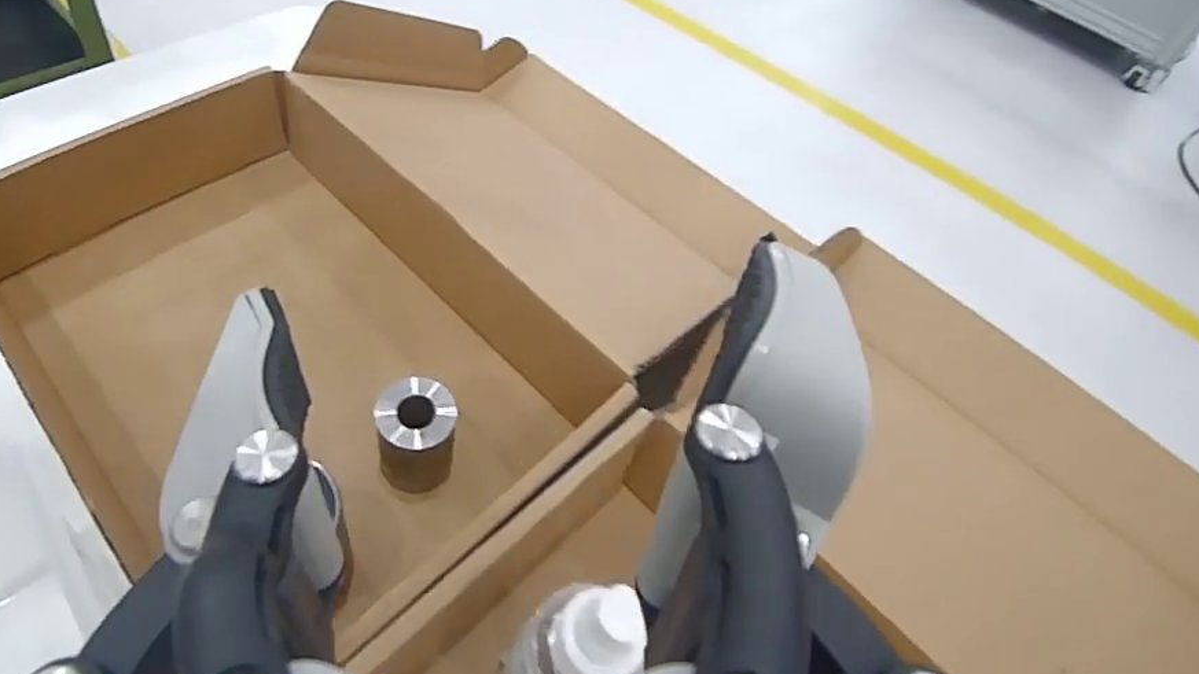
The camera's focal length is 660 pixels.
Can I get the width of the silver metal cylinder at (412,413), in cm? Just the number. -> 3.6
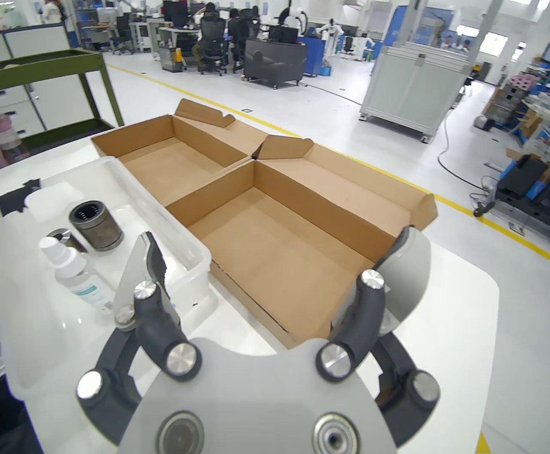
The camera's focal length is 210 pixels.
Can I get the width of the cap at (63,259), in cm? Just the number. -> 2.6
